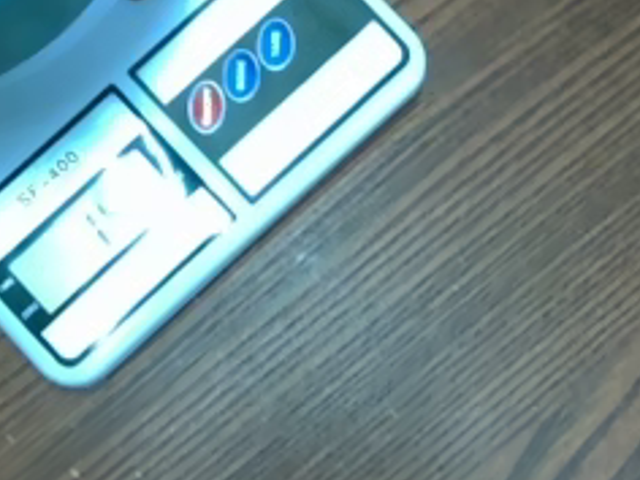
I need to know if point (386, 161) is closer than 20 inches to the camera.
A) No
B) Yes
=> B) Yes
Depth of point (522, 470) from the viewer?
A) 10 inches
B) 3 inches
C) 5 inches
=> A) 10 inches
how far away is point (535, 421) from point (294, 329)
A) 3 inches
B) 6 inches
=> A) 3 inches
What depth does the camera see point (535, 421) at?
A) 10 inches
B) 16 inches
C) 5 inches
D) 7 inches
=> A) 10 inches
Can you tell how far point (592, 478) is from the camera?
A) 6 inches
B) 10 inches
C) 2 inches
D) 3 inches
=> B) 10 inches
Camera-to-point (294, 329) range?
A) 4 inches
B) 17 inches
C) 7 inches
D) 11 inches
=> D) 11 inches
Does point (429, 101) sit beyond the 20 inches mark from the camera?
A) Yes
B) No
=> B) No
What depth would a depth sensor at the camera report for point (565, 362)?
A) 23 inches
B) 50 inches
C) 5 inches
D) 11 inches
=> D) 11 inches
